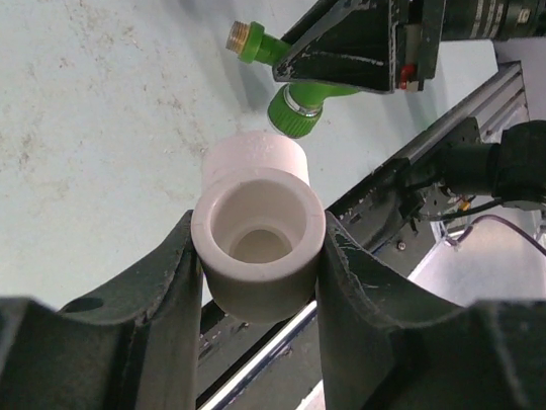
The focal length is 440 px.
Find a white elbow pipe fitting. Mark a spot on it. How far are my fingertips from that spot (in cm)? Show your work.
Where the fingertips would meet: pixel (264, 220), depth ~ 14.9 cm
White elbow pipe fitting: pixel (258, 218), depth ~ 12.8 cm
Ahead = object depth - fingertip depth = 12.8 - 14.9 = -2.1 cm
Right of the fingertips ~ -0.2 cm
Down from the fingertips ~ -0.3 cm
Straight-line distance = sqrt(ahead**2 + right**2 + down**2) = sqrt((-2.1)**2 + (-0.2)**2 + (-0.3)**2) = 2.1 cm
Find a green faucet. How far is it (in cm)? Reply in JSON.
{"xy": [294, 111], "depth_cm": 33.0}
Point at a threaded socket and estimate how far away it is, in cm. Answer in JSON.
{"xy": [241, 29], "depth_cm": 28.3}
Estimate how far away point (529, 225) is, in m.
0.76
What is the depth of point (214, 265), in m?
0.11
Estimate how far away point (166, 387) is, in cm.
7.3
